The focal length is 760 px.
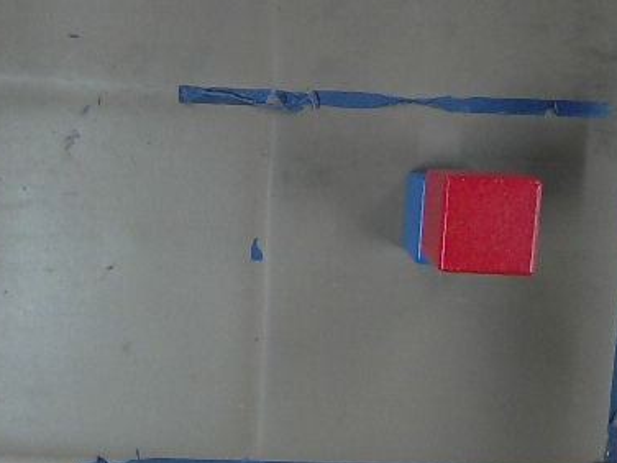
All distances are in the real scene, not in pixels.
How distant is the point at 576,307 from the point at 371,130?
17.6 centimetres

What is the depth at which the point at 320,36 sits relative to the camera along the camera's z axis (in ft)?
1.513

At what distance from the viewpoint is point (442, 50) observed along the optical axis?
0.465 metres

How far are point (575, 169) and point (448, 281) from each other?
4.15 inches

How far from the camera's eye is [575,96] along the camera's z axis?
1.552ft

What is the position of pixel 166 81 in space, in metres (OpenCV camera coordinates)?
(-0.087, -0.092, 0.462)

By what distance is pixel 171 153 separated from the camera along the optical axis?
1.540 feet

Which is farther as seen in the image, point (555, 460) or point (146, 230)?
point (555, 460)

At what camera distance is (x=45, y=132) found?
464 mm

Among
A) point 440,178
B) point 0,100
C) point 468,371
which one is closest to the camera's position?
point 440,178

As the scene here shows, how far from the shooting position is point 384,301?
0.490 m

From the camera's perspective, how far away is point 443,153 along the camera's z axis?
0.476 meters

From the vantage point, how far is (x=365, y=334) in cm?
49.3

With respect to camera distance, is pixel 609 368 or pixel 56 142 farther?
pixel 609 368

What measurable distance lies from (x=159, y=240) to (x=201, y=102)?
90mm

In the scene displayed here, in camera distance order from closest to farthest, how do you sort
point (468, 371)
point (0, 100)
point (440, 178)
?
point (440, 178) < point (0, 100) < point (468, 371)

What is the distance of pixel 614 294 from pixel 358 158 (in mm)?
188

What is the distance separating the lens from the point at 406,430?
1.657 feet

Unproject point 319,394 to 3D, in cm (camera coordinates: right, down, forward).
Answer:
(0.7, 10.6, 49.9)

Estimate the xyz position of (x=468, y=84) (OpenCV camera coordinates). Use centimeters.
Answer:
(9.8, -9.1, 46.9)

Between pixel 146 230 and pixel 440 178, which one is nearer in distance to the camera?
pixel 440 178

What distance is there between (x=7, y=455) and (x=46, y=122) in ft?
0.716

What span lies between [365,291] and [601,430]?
0.603 ft
